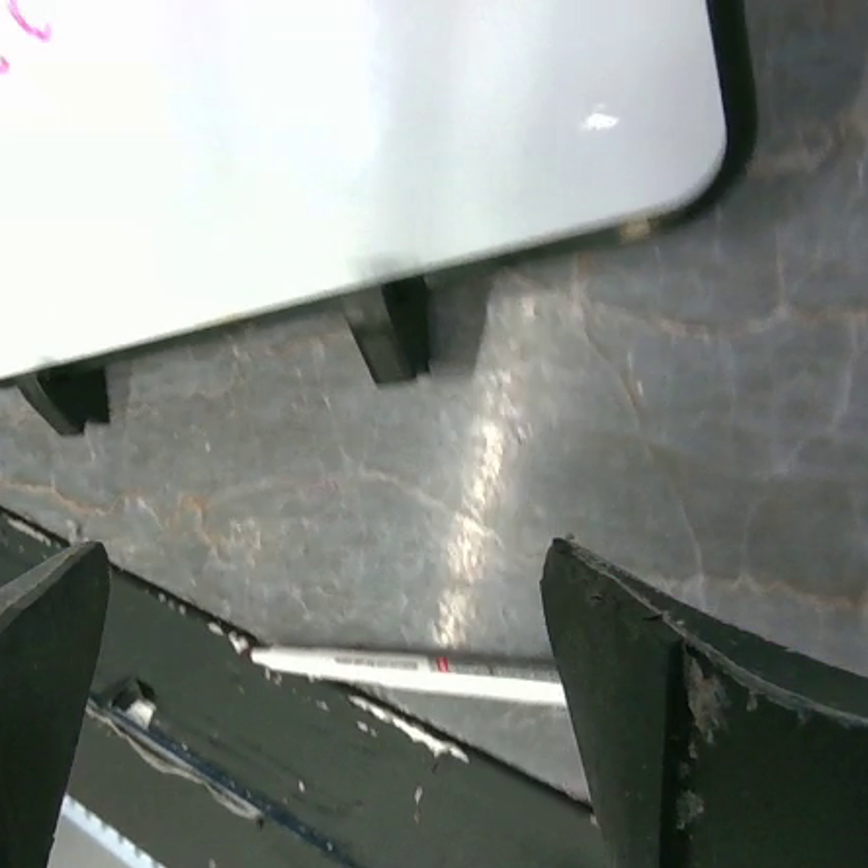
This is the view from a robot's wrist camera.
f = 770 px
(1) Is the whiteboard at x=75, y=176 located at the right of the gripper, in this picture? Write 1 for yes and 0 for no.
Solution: 0
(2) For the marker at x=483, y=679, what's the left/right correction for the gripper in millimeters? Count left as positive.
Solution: -48
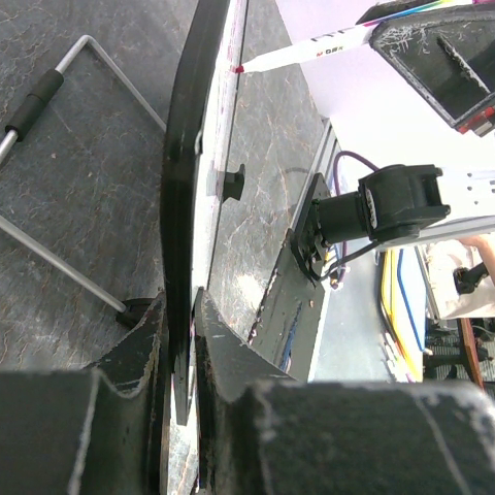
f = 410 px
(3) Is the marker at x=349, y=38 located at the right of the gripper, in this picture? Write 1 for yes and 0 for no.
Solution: 1
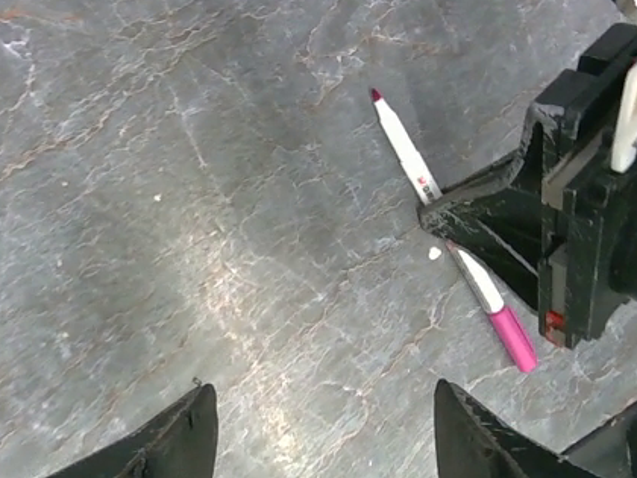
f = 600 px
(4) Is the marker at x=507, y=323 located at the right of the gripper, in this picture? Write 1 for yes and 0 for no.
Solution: 1
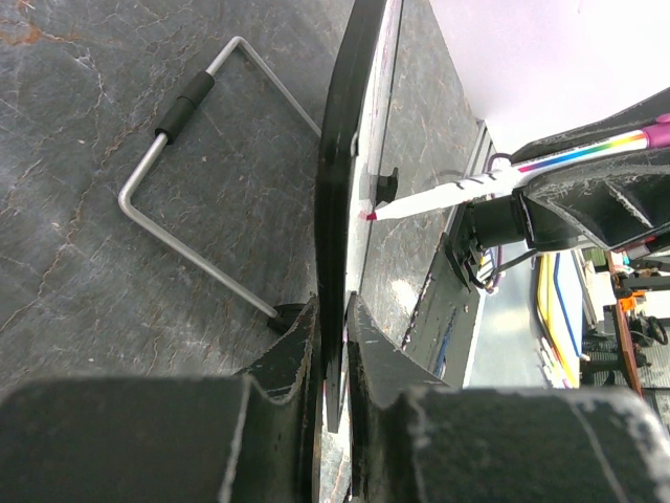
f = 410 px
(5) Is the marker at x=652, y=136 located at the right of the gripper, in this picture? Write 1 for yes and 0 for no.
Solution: 1
